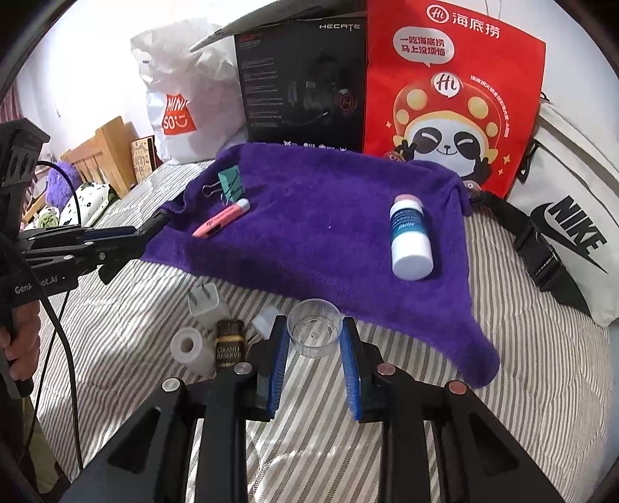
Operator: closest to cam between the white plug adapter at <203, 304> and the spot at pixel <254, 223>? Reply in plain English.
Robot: The white plug adapter at <203, 304> is nearer.
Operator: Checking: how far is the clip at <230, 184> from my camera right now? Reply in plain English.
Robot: That's 274 mm.
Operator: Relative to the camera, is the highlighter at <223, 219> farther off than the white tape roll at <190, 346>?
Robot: Yes
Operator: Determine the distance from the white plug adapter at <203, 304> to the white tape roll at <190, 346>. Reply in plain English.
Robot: About 36 mm apart.
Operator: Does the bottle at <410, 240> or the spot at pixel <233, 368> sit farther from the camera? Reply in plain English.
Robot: Farther: the bottle at <410, 240>
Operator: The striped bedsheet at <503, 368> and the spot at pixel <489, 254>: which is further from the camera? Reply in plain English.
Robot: The spot at pixel <489, 254> sits farther back.
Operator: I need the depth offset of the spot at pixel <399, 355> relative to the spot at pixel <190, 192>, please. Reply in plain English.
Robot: -104 mm.
